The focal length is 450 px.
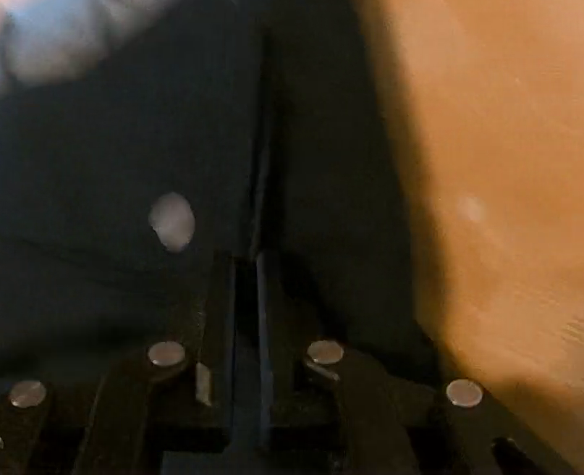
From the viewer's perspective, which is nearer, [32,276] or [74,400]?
[74,400]

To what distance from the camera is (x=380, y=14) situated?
145mm

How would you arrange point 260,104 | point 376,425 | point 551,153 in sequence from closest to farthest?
point 376,425 → point 551,153 → point 260,104

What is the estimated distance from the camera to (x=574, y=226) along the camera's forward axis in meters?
0.105

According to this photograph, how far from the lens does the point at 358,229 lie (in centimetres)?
13.0

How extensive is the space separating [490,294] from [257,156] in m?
0.086

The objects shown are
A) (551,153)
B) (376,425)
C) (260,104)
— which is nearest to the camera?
(376,425)

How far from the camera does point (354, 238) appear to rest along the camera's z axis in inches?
5.13

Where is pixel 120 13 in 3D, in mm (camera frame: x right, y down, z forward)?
(-100, -130, 224)

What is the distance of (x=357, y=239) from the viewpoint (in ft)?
0.426

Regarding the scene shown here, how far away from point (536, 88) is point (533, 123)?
1.1cm

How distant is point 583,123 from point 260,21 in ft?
0.412

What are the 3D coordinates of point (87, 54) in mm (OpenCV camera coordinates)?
(-119, -104, 226)

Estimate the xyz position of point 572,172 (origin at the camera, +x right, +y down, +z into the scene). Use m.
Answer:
(0.079, -0.014, 0.107)

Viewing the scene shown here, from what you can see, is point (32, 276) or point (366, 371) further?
point (32, 276)

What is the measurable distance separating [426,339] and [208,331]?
2.48 inches

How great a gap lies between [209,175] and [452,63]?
0.305ft

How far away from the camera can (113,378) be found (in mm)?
74

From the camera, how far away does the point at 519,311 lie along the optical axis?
0.359ft

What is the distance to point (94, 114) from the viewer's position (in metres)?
0.202

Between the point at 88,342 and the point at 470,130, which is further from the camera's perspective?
the point at 88,342

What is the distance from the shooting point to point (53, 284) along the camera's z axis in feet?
0.591

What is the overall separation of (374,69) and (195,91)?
7.5 centimetres
